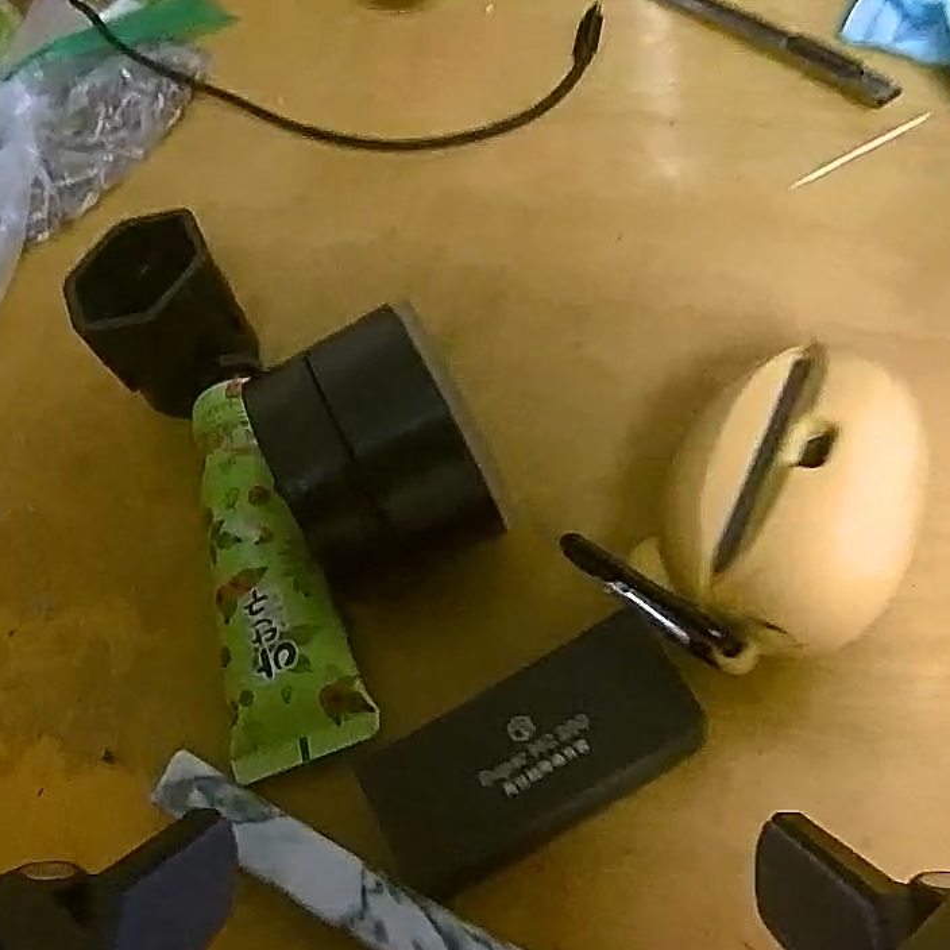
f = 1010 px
**Question:** Turn the image a quarter turn anticlockwise: which of the green tube or the black hexagonal cup is then nearer the left-hand edge?
**Answer:** The black hexagonal cup.

**Question:** If the green tube were pushed toward the left edge of the photo, would it get horizontally farther from the cream pouch?
**Answer:** Yes.

**Question:** Mirror this picture across its horizontal midline: is the green tube now left or right of centre?
**Answer:** Left.

**Question:** Which image half, left or right, should the arm drop a lid in so it is on the other side from the black hexagonal cup?
**Answer:** Right.

